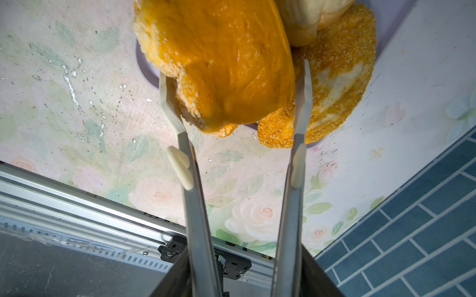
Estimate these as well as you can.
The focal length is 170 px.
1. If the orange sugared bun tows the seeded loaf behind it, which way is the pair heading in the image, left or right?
left
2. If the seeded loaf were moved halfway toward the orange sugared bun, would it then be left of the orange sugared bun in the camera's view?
no
